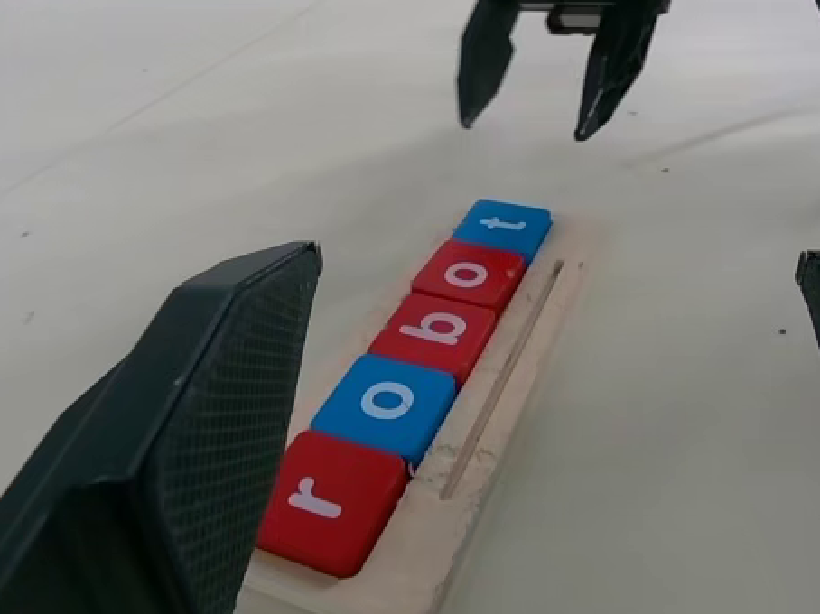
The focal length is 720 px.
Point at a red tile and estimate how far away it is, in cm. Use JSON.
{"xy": [336, 495], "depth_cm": 17.4}
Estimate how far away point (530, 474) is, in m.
0.201
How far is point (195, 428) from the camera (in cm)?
6.4
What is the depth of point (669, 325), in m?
0.256
